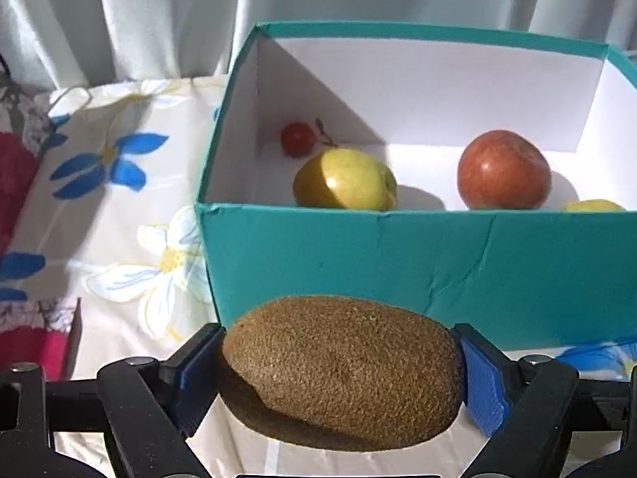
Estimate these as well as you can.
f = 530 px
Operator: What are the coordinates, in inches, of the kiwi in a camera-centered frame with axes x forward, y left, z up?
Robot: 4.6, 0.2, -1.5
